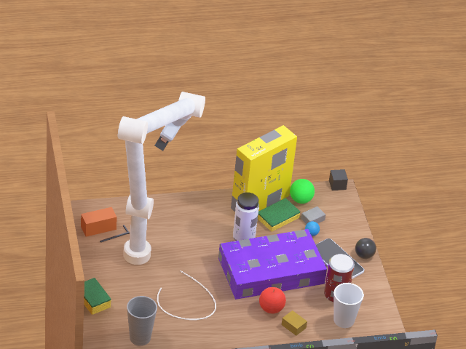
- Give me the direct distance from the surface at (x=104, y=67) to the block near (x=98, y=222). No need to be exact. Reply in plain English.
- The distance separating the surface at (x=104, y=67) and the block near (x=98, y=222) is roughly 1.8 meters.
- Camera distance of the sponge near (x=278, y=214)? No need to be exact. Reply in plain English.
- The distance between the lens and the sponge near (x=278, y=214) is 4.9 meters.
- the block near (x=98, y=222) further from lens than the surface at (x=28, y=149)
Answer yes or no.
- No
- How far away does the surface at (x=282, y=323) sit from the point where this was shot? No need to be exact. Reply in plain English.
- The estimated depth of the surface at (x=282, y=323) from the camera is 4.6 meters.
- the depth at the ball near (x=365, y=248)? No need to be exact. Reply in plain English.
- The distance between the lens and the ball near (x=365, y=248) is 4.8 meters.
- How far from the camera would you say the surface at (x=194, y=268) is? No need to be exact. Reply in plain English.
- Relative to the camera, the surface at (x=194, y=268) sits at a depth of 4.7 meters.
